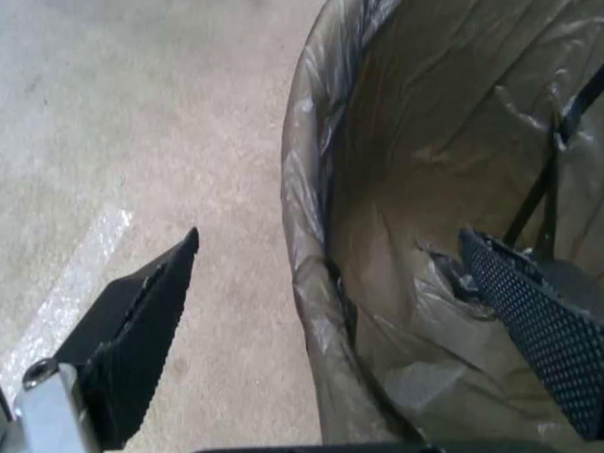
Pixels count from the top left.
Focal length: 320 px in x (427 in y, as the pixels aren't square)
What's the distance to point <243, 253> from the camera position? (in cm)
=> Roughly 40.4 cm from the viewpoint.
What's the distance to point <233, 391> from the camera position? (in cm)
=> Roughly 34.8 cm from the viewpoint.
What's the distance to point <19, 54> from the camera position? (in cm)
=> Roughly 52.4 cm from the viewpoint.
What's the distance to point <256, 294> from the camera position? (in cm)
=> Roughly 38.4 cm from the viewpoint.
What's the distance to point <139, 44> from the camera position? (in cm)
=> Roughly 53.9 cm from the viewpoint.
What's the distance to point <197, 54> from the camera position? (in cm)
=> Roughly 53.1 cm from the viewpoint.
